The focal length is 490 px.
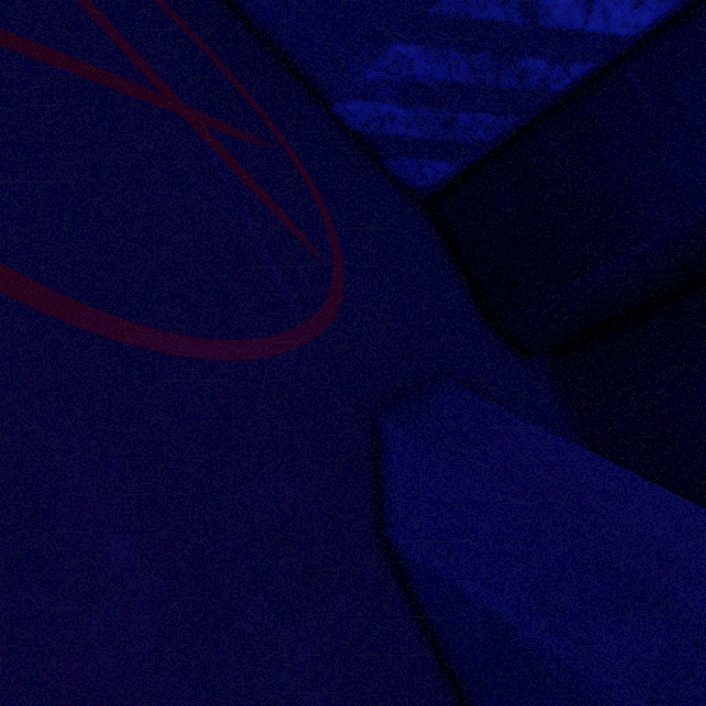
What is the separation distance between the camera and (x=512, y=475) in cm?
163

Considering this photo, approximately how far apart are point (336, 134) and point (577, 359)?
2.10 metres

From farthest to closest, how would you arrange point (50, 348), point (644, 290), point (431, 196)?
point (431, 196) → point (644, 290) → point (50, 348)

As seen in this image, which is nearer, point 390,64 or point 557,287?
point 390,64

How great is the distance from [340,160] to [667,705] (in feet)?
7.93

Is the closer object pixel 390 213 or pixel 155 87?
pixel 155 87

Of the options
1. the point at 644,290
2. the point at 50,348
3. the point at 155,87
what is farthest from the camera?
the point at 644,290

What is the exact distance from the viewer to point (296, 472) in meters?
1.36

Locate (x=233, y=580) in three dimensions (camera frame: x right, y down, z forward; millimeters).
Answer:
(-254, 490, 1095)

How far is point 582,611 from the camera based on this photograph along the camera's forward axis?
1.30m

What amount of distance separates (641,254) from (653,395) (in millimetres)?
963

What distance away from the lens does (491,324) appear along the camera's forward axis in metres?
3.06

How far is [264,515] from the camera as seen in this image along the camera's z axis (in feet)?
4.02

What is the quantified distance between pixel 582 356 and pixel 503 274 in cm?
82

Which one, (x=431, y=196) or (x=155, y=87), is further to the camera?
(x=431, y=196)

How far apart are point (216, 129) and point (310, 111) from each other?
84 cm

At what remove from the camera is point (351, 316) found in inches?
74.8

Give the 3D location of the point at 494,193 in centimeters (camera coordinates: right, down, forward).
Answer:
(88, -99, 290)

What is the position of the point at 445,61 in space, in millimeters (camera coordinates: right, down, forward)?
(485, -1516, 2432)

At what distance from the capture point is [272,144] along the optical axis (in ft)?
6.67

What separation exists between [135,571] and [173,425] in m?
0.31

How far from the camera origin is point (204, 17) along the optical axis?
2.09m

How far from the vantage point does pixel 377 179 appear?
2723 millimetres
